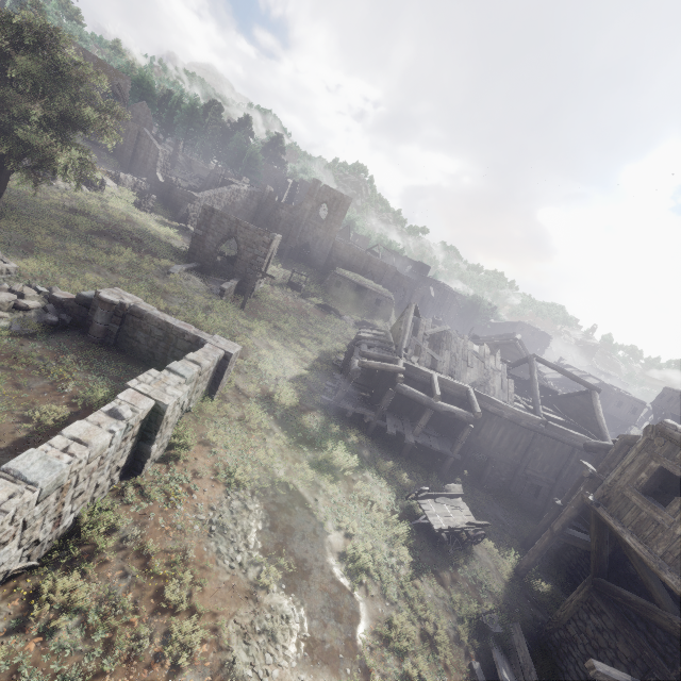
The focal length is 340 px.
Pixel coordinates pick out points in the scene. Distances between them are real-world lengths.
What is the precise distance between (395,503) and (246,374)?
922cm

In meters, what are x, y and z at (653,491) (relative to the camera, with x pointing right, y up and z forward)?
(8.53, -4.10, 9.27)

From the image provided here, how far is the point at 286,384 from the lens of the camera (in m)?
18.1

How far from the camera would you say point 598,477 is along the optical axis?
40.8 ft

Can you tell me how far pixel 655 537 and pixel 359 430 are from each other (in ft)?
39.4

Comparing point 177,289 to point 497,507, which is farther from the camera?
point 177,289

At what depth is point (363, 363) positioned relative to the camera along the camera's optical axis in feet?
60.0

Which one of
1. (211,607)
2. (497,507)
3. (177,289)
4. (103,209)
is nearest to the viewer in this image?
(211,607)

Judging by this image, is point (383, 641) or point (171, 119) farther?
point (171, 119)

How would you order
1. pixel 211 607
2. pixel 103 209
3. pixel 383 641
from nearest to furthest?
1. pixel 211 607
2. pixel 383 641
3. pixel 103 209

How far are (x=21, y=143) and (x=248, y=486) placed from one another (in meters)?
17.9

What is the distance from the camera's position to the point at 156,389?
31.2 feet

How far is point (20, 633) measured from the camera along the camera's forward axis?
6.02m

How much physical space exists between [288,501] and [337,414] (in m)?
7.08

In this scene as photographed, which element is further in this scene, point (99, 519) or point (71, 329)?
point (71, 329)

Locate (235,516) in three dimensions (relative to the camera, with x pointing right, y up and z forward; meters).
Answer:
(-3.17, -5.32, 10.29)

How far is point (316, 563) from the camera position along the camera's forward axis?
10297mm

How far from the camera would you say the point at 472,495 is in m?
19.2

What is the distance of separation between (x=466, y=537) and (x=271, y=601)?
376 inches

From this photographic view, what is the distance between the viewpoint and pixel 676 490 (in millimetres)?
9953

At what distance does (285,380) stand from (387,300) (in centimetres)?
2668

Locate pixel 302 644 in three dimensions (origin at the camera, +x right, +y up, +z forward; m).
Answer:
(-0.91, -7.30, 8.18)

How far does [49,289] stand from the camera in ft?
48.9
